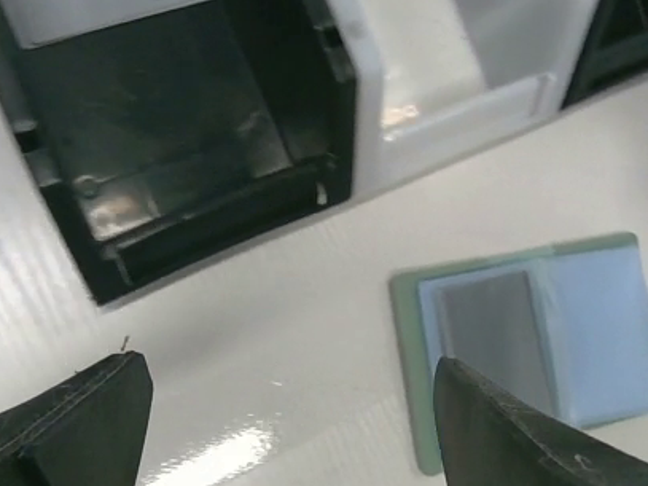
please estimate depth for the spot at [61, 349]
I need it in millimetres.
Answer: 262 millimetres.
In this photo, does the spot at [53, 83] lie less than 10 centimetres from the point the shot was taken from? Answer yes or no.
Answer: No.
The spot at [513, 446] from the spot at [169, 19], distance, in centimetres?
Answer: 26.1 centimetres.
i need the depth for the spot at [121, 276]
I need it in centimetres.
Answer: 23.7 centimetres.
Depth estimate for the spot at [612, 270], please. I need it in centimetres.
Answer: 35.2 centimetres.
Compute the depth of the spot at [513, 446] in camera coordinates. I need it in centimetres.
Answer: 8.8 centimetres.
